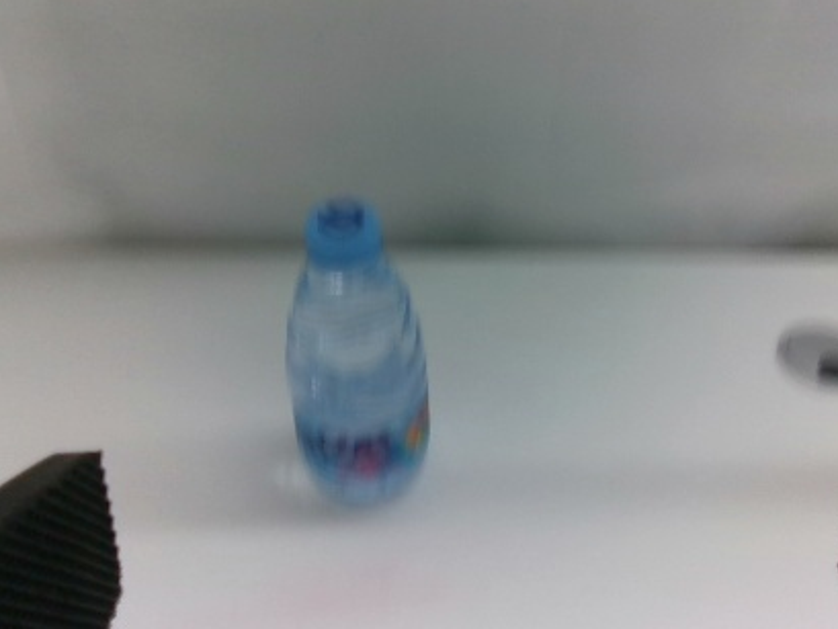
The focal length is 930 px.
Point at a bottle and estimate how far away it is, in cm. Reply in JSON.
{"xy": [359, 386], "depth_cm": 39.6}
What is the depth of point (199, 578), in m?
0.43
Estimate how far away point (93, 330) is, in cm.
56.7
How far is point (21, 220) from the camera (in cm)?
64.6
